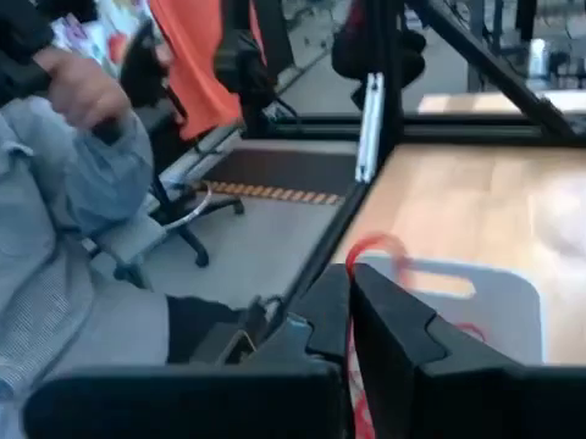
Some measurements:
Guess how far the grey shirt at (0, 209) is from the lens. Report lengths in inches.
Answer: It's 18.7 in away.
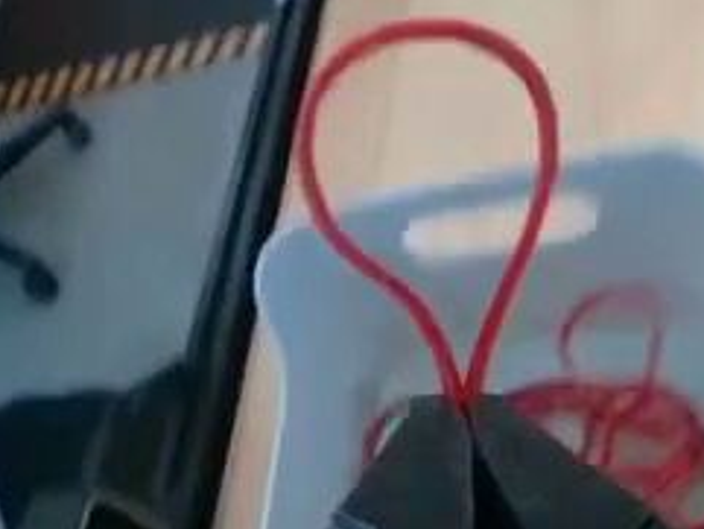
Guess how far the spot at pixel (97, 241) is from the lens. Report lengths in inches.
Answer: It's 68.7 in away.
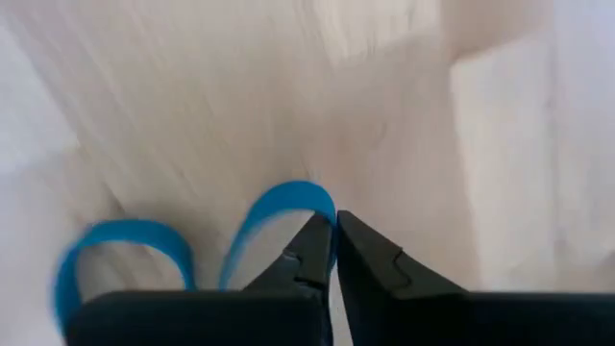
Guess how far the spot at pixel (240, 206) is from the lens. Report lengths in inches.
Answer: It's 5.1 in away.
